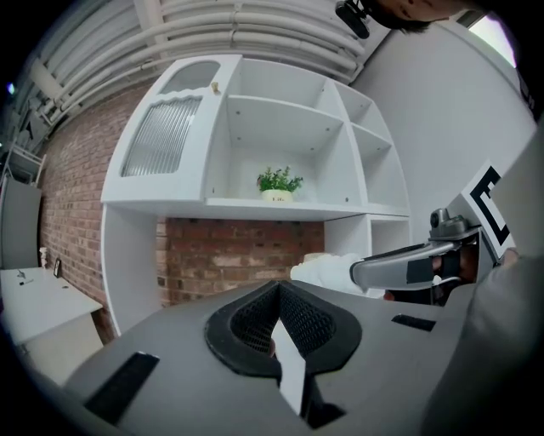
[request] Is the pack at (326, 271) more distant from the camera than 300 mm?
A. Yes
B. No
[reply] B
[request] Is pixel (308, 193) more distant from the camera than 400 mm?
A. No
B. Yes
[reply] B
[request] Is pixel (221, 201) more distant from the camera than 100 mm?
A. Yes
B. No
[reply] A
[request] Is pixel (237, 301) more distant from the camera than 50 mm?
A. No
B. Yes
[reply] B
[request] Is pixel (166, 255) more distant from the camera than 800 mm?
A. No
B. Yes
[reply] A
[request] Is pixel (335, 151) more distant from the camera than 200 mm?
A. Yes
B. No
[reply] A
